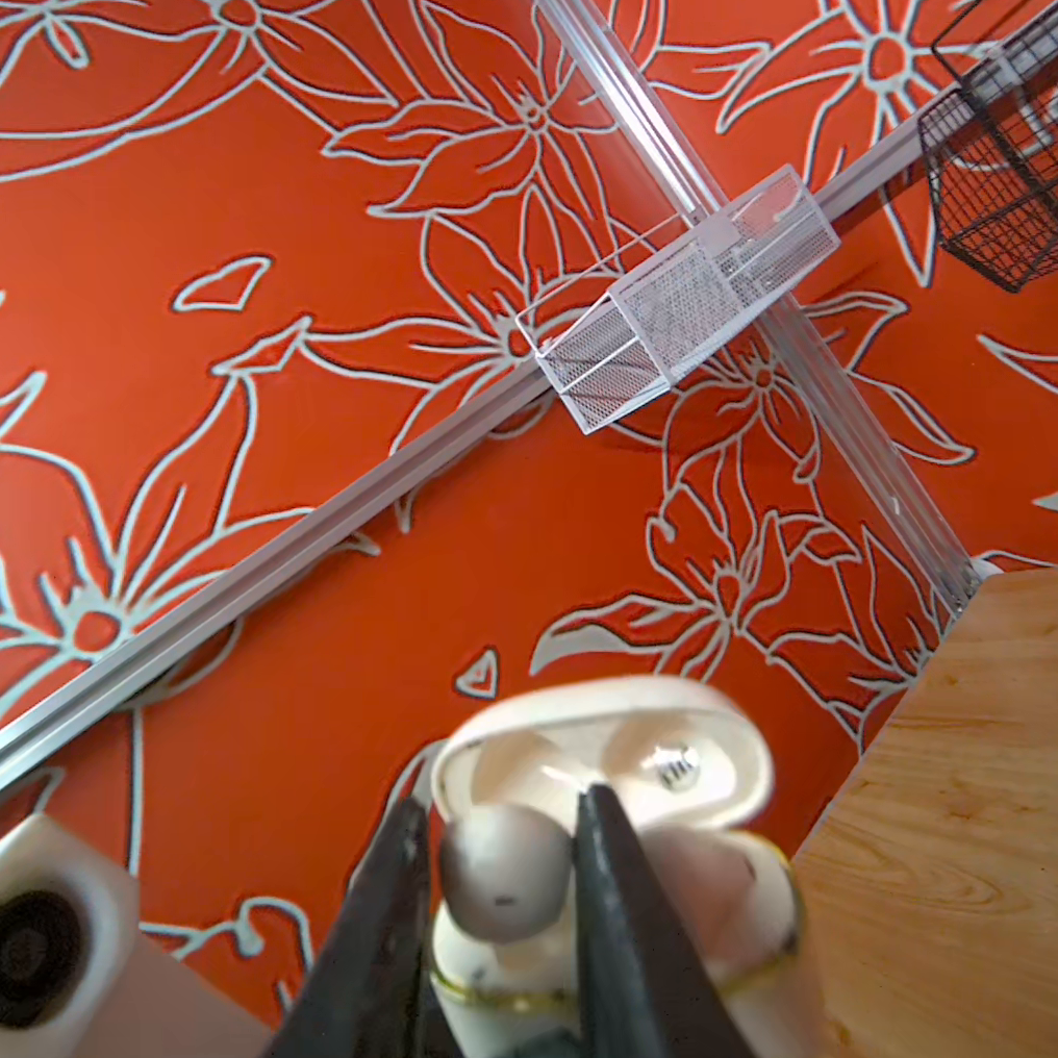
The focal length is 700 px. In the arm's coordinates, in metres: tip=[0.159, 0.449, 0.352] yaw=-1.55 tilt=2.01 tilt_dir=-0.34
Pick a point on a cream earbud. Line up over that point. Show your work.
Cream earbud: pixel (504, 887)
Where the gripper would land: (534, 880)
Error right in the picture ≈ -0.003 m
Error up in the picture ≈ -0.003 m
Picture right, in the arm's axes = (cos(yaw), sin(yaw)) = (cos(-1.55), sin(-1.55)) = (0.021, -1.000)
Picture up, in the arm's axes = (-sin(yaw), cos(yaw)) = (1.000, 0.021)
Move = error right × picture right + error up × picture up = -0.003 × (0.021, -1.000) + (-0.003) × (1.000, 0.021) = (-0.003, 0.003) m
Goal = tip + move = (0.159, 0.449) + (-0.003, 0.003) = (0.156, 0.452) m
Length of the move = √((-0.003)² + 0.003²) = 0.004 m
Already lined up (within 0.02 m)? 0.004 < 0.02, so yes
